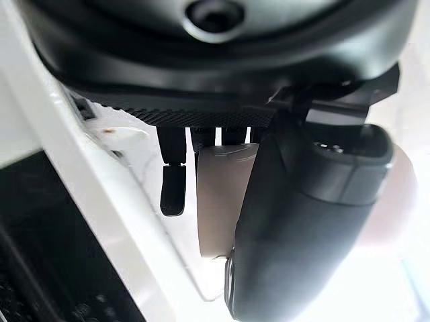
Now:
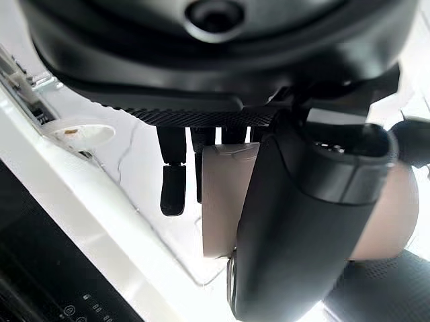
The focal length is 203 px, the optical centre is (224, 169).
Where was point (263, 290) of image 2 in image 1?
on the gripper
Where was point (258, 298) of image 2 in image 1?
on the gripper
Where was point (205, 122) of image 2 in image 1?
on the gripper
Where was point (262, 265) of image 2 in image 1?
on the gripper
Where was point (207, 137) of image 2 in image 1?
on the gripper
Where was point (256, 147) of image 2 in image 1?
on the gripper
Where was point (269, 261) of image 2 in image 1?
on the gripper
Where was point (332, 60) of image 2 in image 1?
on the gripper
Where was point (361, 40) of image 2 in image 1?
on the gripper
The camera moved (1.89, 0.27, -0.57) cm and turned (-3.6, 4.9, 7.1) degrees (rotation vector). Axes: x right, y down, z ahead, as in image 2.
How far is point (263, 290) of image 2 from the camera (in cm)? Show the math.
Same point in image 1: it moves with the camera, so can't triangulate
Depth: about 7.5 cm
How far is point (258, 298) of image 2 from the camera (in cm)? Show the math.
Same point in image 1: it moves with the camera, so can't triangulate
Depth: about 7.8 cm
